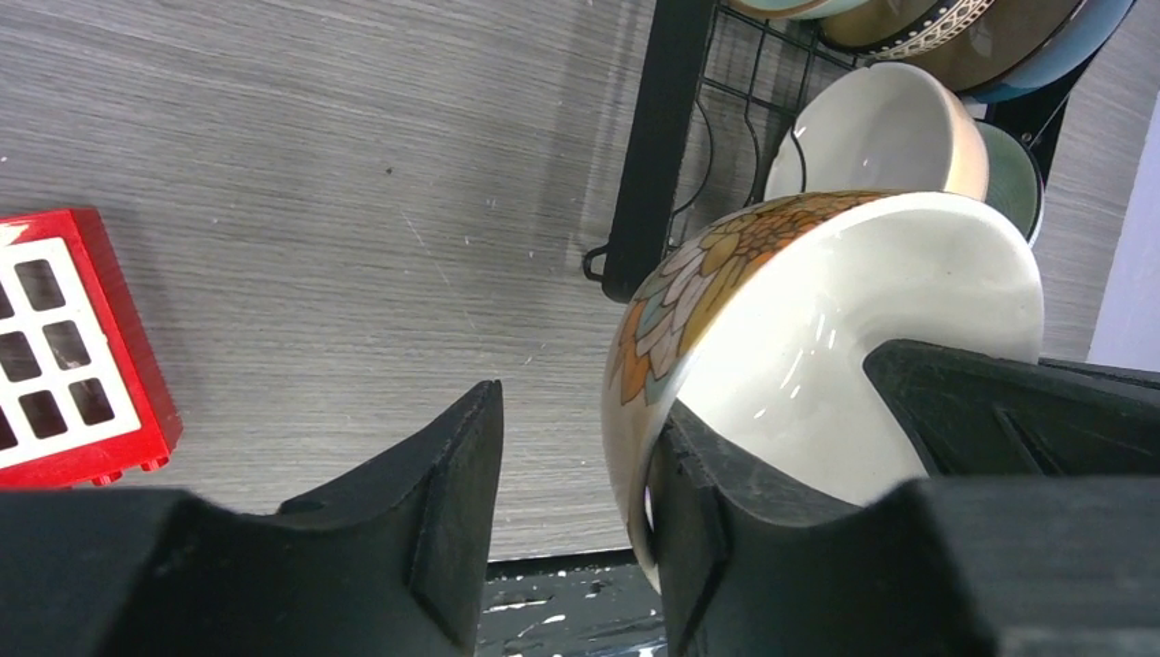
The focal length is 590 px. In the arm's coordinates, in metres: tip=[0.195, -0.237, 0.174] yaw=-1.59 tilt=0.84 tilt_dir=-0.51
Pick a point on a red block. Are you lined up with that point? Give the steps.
Red block: pixel (90, 423)
Where the gripper would land if lowered straight down: (421, 324)
Error right in the image ≈ -0.128 m
Error up in the image ≈ -0.024 m
Image right, in the arm's axes = (cos(yaw), sin(yaw)) = (cos(-1.59), sin(-1.59)) = (-0.019, -1.000)
Image up, in the arm's axes = (-sin(yaw), cos(yaw)) = (1.000, -0.019)
Move = error right × image right + error up × image up = -0.128 × (-0.019, -1.000) + (-0.024) × (1.000, -0.019) = (-0.022, 0.128) m
Target = tip + move = (0.195, -0.237) + (-0.022, 0.128) = (0.173, -0.109) m
Length of the move = √((-0.022)² + 0.128²) = 0.130 m
Lined up (within 0.02 m)? 0.130 ≥ 0.02, so no
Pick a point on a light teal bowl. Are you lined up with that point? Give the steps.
Light teal bowl: pixel (1017, 181)
Where the gripper would land if lowered straight down: (421, 324)
Error right in the image ≈ 0.286 m
Error up in the image ≈ 0.071 m
Image right, in the arm's axes = (cos(yaw), sin(yaw)) = (cos(-1.59), sin(-1.59)) = (-0.019, -1.000)
Image up, in the arm's axes = (-sin(yaw), cos(yaw)) = (1.000, -0.019)
Move = error right × image right + error up × image up = 0.286 × (-0.019, -1.000) + 0.071 × (1.000, -0.019) = (0.066, -0.287) m
Target = tip + move = (0.195, -0.237) + (0.066, -0.287) = (0.261, -0.524) m
Length of the move = √(0.066² + (-0.287)²) = 0.294 m
Lined up (within 0.02 m)? 0.294 ≥ 0.02, so no
